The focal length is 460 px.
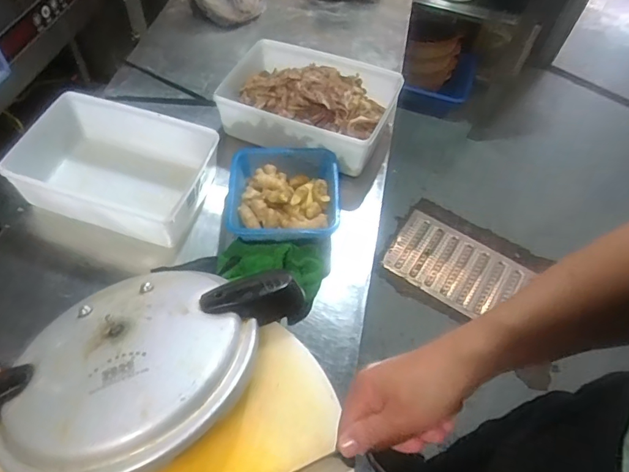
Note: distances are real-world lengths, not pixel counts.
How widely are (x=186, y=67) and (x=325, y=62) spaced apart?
1.076 feet

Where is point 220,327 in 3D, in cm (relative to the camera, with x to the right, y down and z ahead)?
(-10.7, 10.3, 51.7)

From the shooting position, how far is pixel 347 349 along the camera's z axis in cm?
65.3

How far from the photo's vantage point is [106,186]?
768 millimetres

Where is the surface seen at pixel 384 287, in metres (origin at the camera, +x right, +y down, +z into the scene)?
(0.239, 0.177, 1.661)

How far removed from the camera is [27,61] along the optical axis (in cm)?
192.8

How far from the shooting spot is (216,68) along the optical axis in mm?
1013

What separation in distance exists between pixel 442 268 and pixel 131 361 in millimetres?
1449

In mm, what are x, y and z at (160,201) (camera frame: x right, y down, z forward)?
(-270, -60, 779)

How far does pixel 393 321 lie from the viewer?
1617 mm

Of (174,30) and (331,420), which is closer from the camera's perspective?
(331,420)

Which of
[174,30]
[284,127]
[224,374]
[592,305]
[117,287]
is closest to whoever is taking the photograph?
[592,305]

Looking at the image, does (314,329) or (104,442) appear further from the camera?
(314,329)

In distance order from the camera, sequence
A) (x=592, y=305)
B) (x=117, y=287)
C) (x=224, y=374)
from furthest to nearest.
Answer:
1. (x=117, y=287)
2. (x=224, y=374)
3. (x=592, y=305)

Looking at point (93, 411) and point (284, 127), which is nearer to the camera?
point (93, 411)

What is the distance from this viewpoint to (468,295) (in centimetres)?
166.3

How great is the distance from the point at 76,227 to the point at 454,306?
49.80 inches

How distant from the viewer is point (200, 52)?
102.7 centimetres

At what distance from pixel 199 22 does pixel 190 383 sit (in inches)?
36.20

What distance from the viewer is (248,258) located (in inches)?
27.11

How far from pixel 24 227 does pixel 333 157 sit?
532mm

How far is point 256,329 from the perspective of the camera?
0.540 m

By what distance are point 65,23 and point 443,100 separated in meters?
1.878
